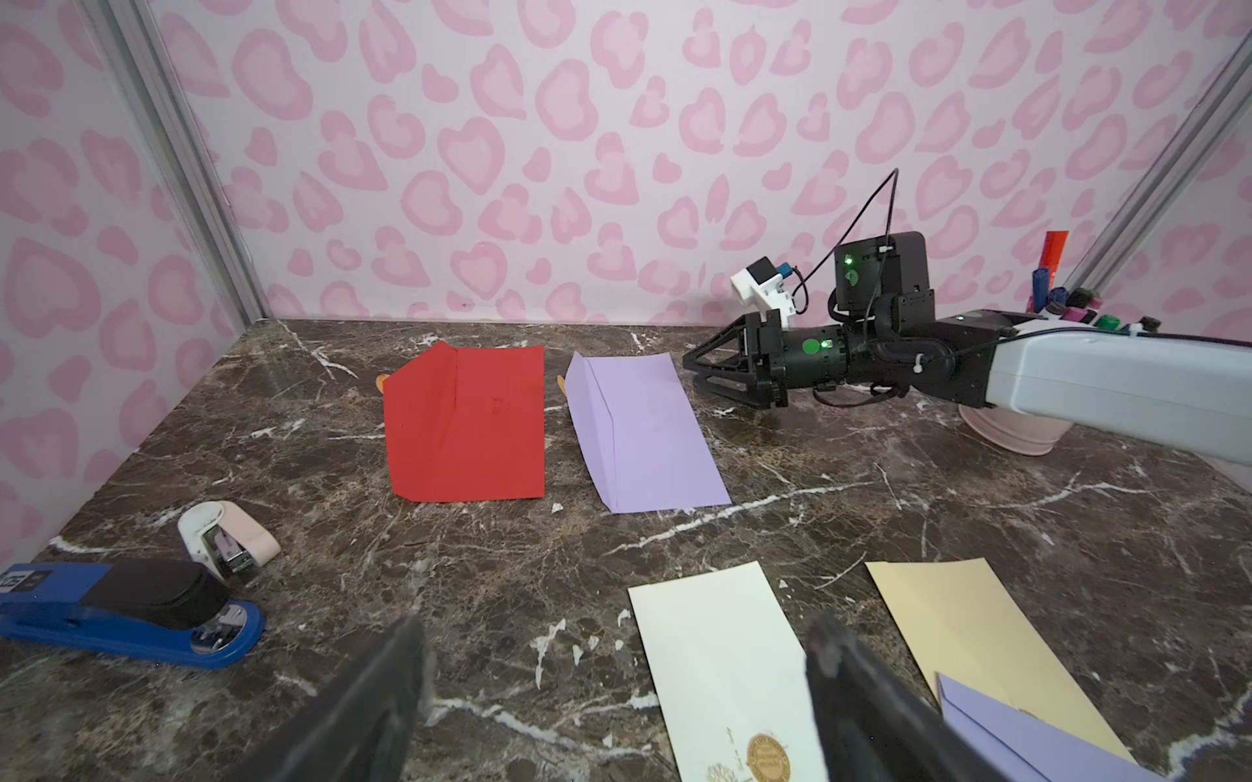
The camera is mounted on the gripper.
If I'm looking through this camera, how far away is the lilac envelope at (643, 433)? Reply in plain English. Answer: Close to 0.448 meters.
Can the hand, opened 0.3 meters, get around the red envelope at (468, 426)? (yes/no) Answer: Yes
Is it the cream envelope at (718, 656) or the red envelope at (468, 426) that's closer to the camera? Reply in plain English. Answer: The closer one is the cream envelope.
